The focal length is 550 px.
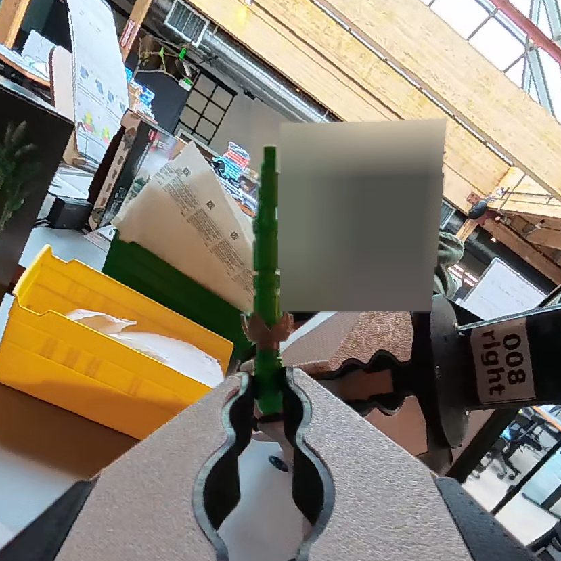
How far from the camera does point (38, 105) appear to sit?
18.21 inches

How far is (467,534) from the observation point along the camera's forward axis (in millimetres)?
77

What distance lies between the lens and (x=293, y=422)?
122 mm

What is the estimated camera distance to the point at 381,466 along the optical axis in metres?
0.09

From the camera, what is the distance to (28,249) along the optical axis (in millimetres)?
950

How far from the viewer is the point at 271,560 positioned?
524 millimetres

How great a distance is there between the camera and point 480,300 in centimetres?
391.2

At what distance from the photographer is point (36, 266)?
0.67 meters
